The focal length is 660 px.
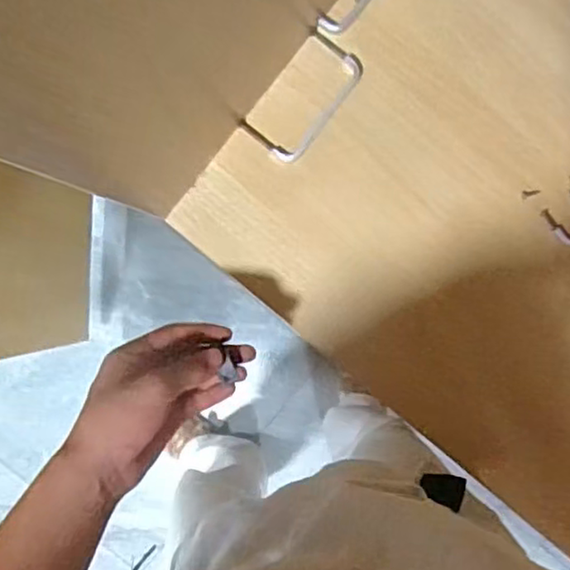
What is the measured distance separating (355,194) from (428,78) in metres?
0.11

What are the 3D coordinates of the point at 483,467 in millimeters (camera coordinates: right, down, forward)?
(178, 164, 559)

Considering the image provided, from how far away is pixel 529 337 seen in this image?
0.56 m

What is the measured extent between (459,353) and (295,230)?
0.18 m

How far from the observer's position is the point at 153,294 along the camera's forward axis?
1.33 meters

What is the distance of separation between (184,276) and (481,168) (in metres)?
0.85

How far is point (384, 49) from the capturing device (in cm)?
56.7

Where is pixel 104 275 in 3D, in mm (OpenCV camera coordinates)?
(-342, -12, 1322)

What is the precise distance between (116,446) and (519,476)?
35.0cm

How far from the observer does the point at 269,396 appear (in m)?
1.28

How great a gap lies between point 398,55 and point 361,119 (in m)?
0.06

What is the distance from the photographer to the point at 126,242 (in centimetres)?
132.1

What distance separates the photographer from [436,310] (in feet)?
1.86

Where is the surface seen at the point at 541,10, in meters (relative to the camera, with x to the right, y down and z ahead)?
(0.215, -0.226, 0.560)

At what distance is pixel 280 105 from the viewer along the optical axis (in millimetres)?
576

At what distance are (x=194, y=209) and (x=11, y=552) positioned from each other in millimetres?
308

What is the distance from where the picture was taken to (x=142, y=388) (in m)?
0.42

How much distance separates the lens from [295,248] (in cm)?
57.7
